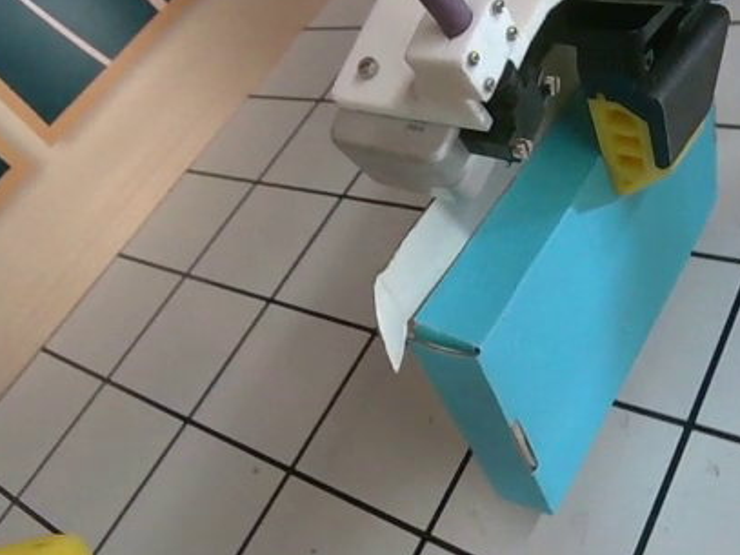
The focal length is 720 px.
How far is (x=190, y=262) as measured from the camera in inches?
23.38

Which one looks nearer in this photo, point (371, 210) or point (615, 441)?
point (615, 441)

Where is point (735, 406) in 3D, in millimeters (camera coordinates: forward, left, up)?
(323, -173, -61)

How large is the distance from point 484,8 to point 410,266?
8.4cm

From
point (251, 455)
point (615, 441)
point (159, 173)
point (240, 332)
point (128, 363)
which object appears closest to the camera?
point (615, 441)

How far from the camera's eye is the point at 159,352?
0.54 metres

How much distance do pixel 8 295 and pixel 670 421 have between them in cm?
50.1

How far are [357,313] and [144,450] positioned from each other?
0.17 metres

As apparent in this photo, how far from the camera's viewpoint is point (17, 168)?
1.898 ft

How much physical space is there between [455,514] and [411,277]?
0.581 ft

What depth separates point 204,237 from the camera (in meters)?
0.61

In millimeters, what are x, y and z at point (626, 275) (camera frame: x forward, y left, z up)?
(299, -109, 1)

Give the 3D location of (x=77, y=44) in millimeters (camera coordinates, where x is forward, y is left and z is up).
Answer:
(596, 228, 182)

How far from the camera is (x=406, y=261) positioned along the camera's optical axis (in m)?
0.23

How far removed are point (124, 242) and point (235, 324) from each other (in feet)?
0.61

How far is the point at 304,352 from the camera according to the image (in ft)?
1.56

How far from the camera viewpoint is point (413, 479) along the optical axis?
14.96 inches

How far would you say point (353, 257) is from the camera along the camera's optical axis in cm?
51.1

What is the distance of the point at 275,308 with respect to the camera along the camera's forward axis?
515 millimetres

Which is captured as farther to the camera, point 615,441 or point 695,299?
point 695,299

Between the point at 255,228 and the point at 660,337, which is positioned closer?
the point at 660,337

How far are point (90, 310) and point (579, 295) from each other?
467mm

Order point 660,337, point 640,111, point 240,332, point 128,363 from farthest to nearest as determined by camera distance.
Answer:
point 128,363 > point 240,332 > point 660,337 > point 640,111
